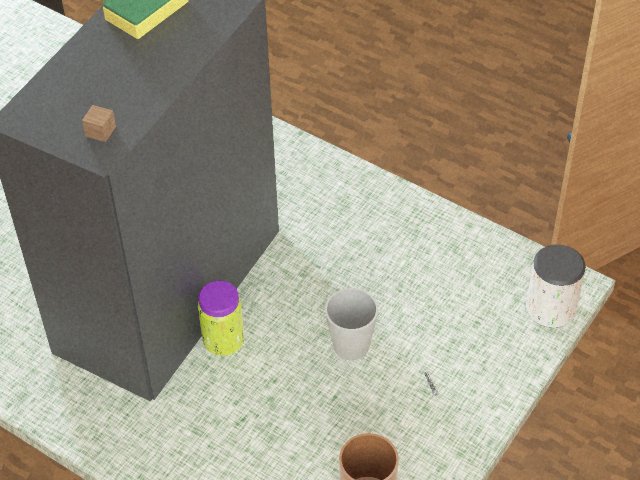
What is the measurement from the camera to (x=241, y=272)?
2.05 meters

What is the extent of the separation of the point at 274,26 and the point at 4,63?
4.137ft

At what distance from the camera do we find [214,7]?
1.75m

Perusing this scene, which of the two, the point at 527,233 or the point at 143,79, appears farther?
the point at 527,233

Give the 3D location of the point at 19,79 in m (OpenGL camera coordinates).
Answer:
(-0.516, 0.275, -2.354)

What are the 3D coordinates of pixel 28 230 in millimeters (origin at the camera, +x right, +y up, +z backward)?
(-373, 12, -1757)

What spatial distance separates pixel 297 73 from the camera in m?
3.43

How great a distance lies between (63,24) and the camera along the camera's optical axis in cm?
244.0

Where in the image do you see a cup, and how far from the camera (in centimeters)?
(351, 316), 198.5 centimeters

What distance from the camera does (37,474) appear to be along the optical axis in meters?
2.72

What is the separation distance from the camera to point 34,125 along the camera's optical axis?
1624 millimetres

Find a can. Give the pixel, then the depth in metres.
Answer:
[555, 285], 1.927 metres

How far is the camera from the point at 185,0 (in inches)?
68.87

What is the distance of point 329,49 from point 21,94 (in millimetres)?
1890

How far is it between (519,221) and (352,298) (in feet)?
4.04

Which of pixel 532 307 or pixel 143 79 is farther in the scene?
pixel 532 307

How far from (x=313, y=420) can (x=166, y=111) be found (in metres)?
0.52

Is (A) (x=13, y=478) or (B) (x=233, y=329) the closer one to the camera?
(B) (x=233, y=329)

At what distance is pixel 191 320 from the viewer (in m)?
1.95
